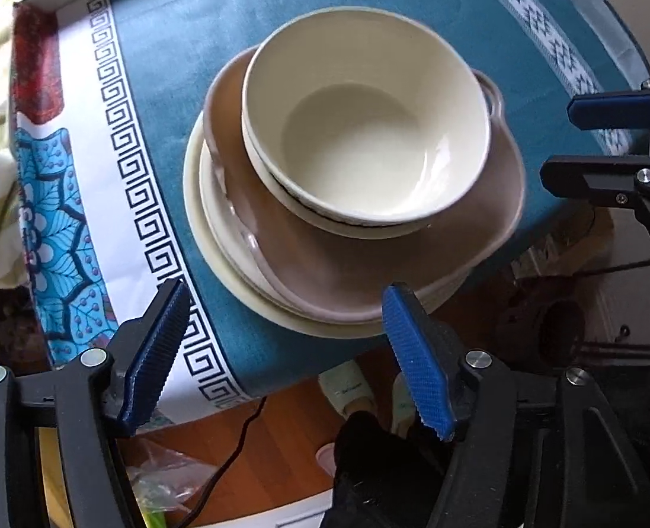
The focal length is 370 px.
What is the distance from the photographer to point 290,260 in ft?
0.52

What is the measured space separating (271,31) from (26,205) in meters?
0.24

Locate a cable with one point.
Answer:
[241,442]

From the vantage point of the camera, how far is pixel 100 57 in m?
0.23

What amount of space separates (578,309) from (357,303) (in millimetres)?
1051

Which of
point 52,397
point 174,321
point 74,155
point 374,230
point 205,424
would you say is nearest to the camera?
point 52,397

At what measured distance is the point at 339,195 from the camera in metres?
0.17

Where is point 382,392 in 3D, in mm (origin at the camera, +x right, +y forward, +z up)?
(159, 941, -353)

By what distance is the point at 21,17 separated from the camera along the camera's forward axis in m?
0.18

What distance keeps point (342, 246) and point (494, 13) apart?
297mm

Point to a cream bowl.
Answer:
(365, 127)

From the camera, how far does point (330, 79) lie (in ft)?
0.56

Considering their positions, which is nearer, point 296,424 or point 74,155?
point 74,155

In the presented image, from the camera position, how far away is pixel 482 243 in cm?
15.7

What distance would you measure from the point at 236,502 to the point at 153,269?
96.1cm

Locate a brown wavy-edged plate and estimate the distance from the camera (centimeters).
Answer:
[347,269], 16.2 centimeters

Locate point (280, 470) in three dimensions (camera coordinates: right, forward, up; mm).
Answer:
(-107, 902, -589)

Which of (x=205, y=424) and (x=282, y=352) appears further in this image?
(x=205, y=424)

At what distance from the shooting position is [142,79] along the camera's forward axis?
233mm

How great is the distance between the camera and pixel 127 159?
0.749 feet
